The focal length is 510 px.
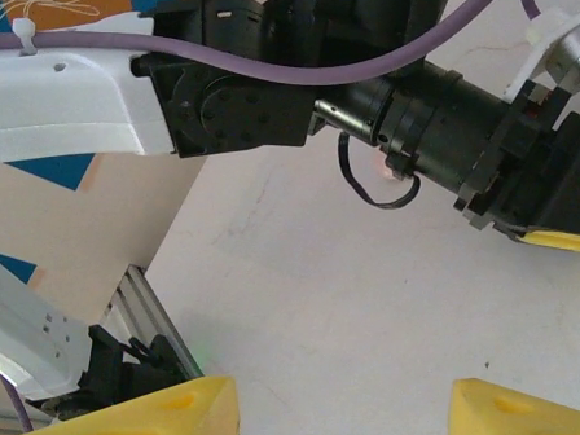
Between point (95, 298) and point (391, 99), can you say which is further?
point (95, 298)

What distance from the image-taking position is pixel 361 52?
0.813 feet

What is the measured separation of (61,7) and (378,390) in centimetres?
63.7

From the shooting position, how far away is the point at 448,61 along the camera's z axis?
17.68 inches

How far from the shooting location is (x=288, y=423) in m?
0.43

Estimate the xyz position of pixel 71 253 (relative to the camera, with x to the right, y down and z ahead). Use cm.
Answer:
(-32.8, 5.4, 79.7)

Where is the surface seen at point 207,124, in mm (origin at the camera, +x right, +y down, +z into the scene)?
(-40, -45, 253)

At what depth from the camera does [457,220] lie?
375mm

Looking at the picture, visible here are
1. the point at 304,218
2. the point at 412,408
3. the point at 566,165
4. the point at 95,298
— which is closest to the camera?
the point at 566,165

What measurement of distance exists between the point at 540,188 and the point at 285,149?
1.327ft

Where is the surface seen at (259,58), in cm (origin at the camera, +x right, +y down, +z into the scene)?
(-1.4, -7.8, 25.0)

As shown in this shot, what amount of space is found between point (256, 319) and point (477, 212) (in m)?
0.32

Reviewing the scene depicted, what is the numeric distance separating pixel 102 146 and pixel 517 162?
8.07 inches

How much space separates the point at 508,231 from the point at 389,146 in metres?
0.08

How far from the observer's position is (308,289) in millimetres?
480

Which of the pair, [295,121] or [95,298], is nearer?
[295,121]

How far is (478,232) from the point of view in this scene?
35.6 centimetres

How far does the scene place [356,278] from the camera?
43.5cm

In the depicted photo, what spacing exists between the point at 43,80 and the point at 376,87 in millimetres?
155

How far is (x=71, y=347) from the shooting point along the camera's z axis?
483 mm

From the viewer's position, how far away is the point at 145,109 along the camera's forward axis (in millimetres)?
250

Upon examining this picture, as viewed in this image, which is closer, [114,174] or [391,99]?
[391,99]

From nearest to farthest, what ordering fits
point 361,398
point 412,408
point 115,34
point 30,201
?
point 115,34, point 412,408, point 361,398, point 30,201
